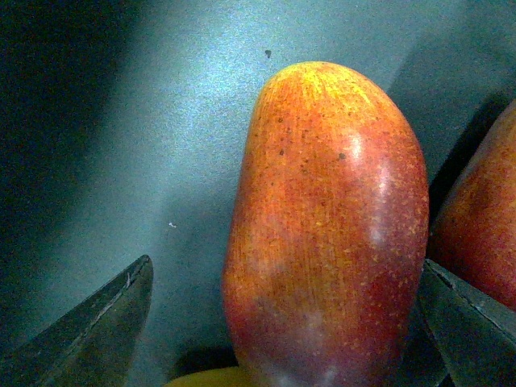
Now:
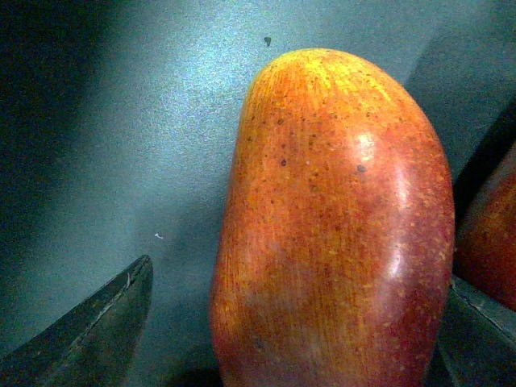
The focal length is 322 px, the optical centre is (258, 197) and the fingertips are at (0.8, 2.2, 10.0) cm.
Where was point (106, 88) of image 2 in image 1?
[127, 94]
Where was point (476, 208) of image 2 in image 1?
[449, 200]
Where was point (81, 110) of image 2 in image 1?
[106, 114]
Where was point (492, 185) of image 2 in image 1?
[462, 178]
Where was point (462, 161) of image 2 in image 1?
[441, 159]
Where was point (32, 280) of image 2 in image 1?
[60, 265]
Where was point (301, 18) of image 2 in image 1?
[297, 34]
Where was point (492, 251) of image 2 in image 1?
[458, 233]
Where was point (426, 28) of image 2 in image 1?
[407, 41]
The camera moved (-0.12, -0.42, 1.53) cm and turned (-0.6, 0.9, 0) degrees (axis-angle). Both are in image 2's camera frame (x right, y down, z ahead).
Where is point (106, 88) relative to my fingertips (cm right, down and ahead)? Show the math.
Same point in image 1: (127, 94)
Lens distortion: small
With the camera's turn undone = (127, 94) rotated by (0.6, -0.9, 0) degrees = (121, 90)
Disparity in x = 121 - 106 = 15 px
Pixels from centre = 121 - 258 = -137 px
Depth = (focal length * move right - pixels from centre * move ahead) / disparity = (322 * (-0.12) - (-137) * 1.53) / 15 = (-38.64 - (-209.61)) / 15 = 170.97 / 15 = 11.4 cm
Right of the camera = (x - centre x) * depth / focal length = (106 - 258) * 11.4 / 322 = -5.4 cm
Down from the camera = (y - centre y) * depth / focal length = (88 - 197) * 11.4 / 322 = -3.9 cm
From the fingertips = (right, down, depth) - fingertips = (-5.4, -3.9, 11.4) - (0.8, 2.2, 10.0) = (-6.2, -6.1, 1.4) cm
Between the fingers? no
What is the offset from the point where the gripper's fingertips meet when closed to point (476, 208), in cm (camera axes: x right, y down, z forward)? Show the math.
Same point in image 1: (449, 200)
Lens distortion: small
With the camera's turn undone = (449, 200) rotated by (0.6, -0.9, 0) degrees = (442, 197)
Disparity in x = 442 - 476 = -34 px
Pixels from centre = 442 - 258 = 184 px
Depth = (focal length * move right - pixels from centre * move ahead) / disparity = (322 * (-0.12) - 184 * 1.53) / (-34) = (-38.64 - 281.52) / (-34) = -320.16 / (-34) = 9.4 cm
Right of the camera = (x - centre x) * depth / focal length = (476 - 258) * 9.4 / 322 = 6.4 cm
Down from the camera = (y - centre y) * depth / focal length = (208 - 197) * 9.4 / 322 = 0.3 cm
From the fingertips = (right, down, depth) - fingertips = (6.4, 0.3, 9.4) - (0.8, 2.2, 10.0) = (5.6, -1.9, -0.6) cm
Between the fingers? no
